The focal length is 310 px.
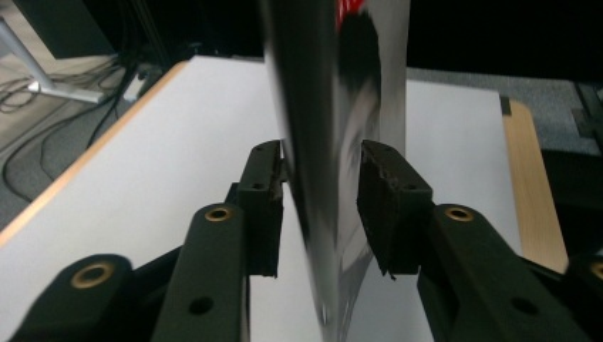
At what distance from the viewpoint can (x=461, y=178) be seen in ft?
1.131

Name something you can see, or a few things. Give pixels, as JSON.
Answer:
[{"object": "magazine", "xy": [334, 107]}]

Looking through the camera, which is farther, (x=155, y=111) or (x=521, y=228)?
(x=155, y=111)

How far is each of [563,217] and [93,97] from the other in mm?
1974

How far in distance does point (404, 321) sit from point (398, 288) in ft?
0.088

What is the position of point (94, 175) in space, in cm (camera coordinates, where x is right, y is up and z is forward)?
(-25.7, -0.6, 38.0)

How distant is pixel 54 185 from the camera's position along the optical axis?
38.0 cm

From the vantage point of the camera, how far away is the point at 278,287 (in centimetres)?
27.8

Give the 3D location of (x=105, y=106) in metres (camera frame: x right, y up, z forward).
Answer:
(-1.028, 0.341, 1.609)

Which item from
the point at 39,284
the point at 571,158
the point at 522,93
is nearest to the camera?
the point at 39,284

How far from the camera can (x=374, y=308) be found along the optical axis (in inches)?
10.26

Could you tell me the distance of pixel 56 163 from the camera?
4.435 ft

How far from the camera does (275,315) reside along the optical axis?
263 millimetres

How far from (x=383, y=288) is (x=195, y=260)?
0.246 metres

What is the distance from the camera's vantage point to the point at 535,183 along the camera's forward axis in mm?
351

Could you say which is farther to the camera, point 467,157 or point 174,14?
point 174,14

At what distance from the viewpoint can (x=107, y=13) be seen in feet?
5.109

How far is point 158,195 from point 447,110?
1.271 ft
